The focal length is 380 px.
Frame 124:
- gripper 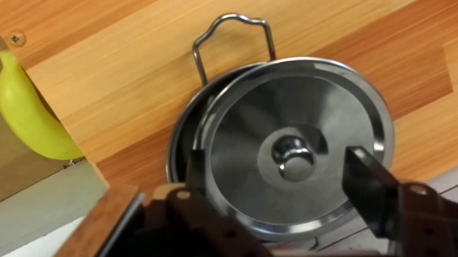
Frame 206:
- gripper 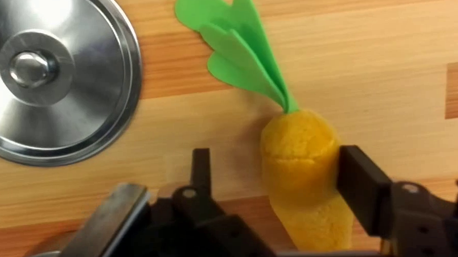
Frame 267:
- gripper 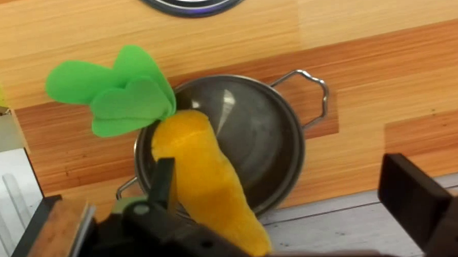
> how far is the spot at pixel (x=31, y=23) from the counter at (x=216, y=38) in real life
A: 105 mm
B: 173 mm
A
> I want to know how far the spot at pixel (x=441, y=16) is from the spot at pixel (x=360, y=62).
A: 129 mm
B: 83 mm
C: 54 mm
C
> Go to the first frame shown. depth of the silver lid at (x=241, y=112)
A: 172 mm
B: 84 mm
A
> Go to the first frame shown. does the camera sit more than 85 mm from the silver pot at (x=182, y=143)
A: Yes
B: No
A
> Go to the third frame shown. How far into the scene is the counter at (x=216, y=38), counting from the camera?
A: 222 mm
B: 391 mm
A
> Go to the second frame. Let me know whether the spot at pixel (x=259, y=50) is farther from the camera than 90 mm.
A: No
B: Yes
B
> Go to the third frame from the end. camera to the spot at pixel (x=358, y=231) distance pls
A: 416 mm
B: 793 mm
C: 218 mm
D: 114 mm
C
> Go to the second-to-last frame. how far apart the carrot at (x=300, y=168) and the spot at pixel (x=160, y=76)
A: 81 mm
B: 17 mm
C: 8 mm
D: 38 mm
A
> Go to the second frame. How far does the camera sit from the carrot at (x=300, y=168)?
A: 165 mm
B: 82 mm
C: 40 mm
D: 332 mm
A
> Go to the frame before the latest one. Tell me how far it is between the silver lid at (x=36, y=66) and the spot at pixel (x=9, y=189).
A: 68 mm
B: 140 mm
A
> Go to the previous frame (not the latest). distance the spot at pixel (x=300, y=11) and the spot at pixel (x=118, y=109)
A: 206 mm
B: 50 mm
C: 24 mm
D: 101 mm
D
